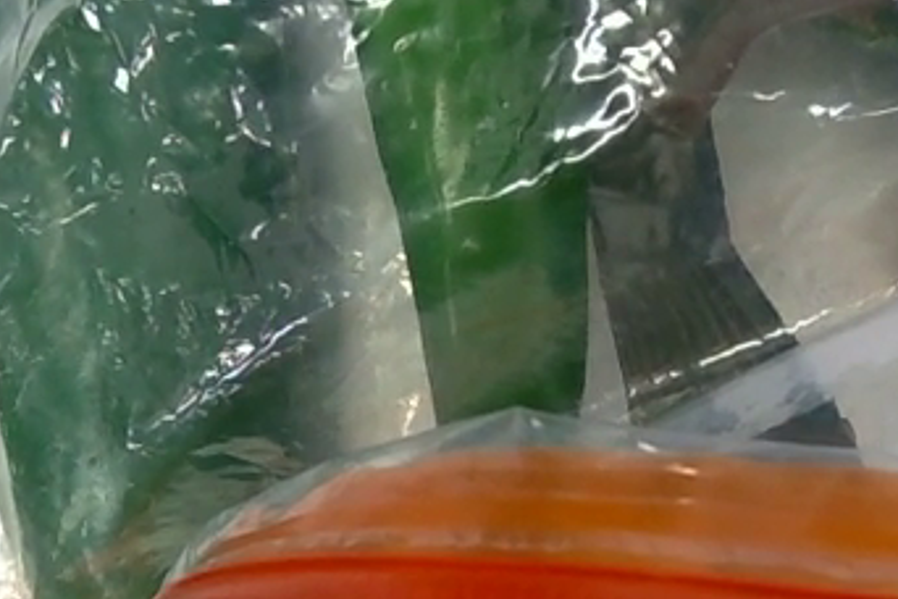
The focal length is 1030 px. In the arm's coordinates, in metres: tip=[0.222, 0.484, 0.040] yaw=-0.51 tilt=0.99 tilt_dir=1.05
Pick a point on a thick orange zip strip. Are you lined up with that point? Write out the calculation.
Thick orange zip strip: pixel (773, 542)
Going straight down, the gripper lands at: (541, 528)
Error right in the image ~ 0.020 m
Error up in the image ~ 0.000 m
Image right, in the arm's axes = (cos(yaw), sin(yaw)) = (cos(-0.51), sin(-0.51)) = (0.873, -0.488)
Image up, in the arm's axes = (-sin(yaw), cos(yaw)) = (0.488, 0.873)
Move = error right * image right + error up * image up = 0.020 * (0.873, -0.488) + 0.000 * (0.488, 0.873) = (0.017, -0.010) m
Goal = tip + move = (0.222, 0.484) + (0.017, -0.010) = (0.239, 0.474) m
Distance to move = sqrt(0.017**2 + (-0.010)**2) = 0.01972 m
Lined up (within 0.02 m)? 0.01972 < 0.02, so yes
